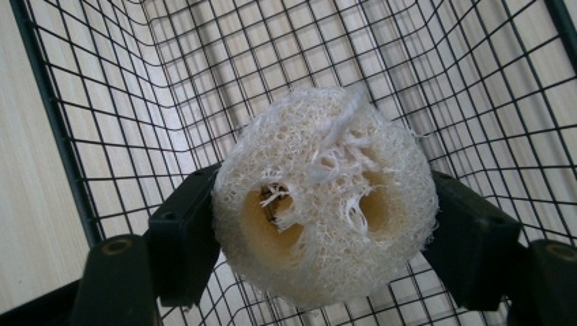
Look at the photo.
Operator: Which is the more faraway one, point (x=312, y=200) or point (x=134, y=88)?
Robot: point (x=134, y=88)
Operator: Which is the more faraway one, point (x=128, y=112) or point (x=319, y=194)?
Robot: point (x=128, y=112)
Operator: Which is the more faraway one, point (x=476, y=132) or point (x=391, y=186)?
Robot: point (x=476, y=132)
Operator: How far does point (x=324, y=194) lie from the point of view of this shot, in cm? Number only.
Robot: 7.3
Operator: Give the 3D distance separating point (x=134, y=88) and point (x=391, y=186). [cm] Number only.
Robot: 16.0
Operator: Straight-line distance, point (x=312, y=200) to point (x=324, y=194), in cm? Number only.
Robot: 0.3
